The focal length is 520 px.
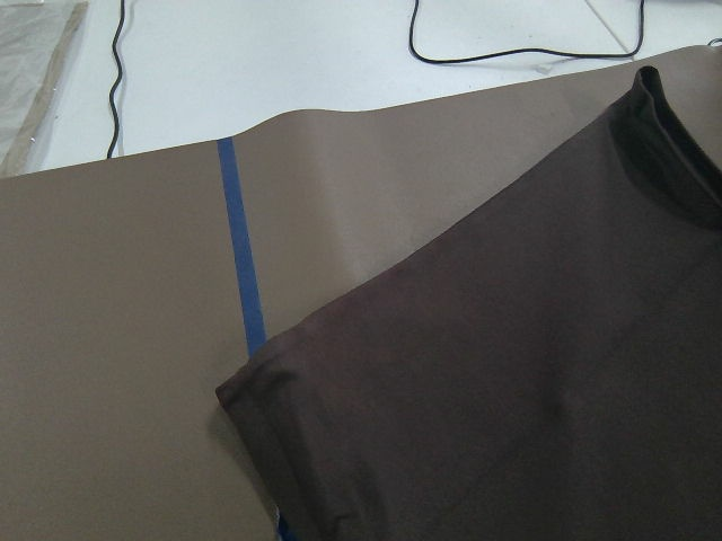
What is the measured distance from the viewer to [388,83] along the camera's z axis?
526 millimetres

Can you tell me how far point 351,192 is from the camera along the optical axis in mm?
319

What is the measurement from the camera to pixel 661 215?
1.013ft

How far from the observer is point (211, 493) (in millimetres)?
232

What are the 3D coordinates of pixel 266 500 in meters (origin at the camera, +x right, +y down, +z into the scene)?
(-0.042, 0.100, 0.231)

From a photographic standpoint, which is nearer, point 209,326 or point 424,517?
point 424,517

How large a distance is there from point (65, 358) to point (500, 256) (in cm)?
23.5

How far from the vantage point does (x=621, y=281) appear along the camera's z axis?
11.26 inches

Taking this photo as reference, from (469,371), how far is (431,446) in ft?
0.139

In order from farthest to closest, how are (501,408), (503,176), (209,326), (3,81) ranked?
(3,81), (503,176), (209,326), (501,408)

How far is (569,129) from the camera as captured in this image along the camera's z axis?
347 millimetres

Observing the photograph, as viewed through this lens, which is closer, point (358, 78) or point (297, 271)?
point (297, 271)

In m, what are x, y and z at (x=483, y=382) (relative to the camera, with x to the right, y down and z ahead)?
(0.060, 0.053, 0.257)

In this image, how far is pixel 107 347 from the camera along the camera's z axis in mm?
268

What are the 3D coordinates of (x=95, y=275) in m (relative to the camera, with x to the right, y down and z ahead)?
(-0.147, 0.001, 0.290)

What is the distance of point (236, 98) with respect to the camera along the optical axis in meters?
0.516

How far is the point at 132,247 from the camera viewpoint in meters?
0.300

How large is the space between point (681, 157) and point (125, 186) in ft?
1.104

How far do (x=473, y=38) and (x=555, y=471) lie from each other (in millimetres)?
476

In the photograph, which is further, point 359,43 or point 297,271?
point 359,43

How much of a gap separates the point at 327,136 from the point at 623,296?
0.201m

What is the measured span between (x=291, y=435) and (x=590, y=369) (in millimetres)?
149

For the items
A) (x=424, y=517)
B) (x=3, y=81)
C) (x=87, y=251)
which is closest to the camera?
(x=424, y=517)
